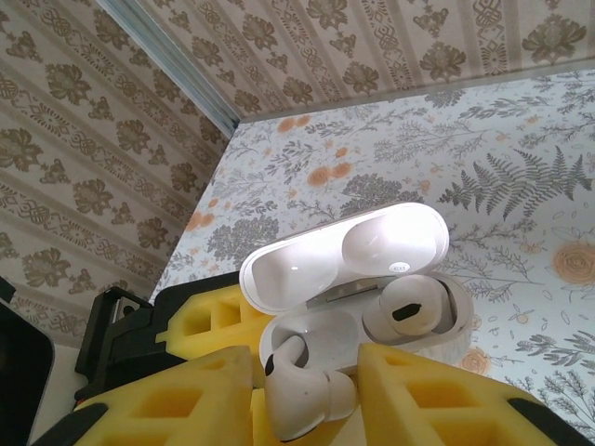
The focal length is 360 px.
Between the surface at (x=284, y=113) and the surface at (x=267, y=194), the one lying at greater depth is the surface at (x=284, y=113).
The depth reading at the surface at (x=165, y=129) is seven hundred fifty-eight millimetres.
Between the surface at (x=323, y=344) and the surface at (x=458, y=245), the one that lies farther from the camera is the surface at (x=458, y=245).
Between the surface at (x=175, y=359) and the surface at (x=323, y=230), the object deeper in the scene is the surface at (x=175, y=359).
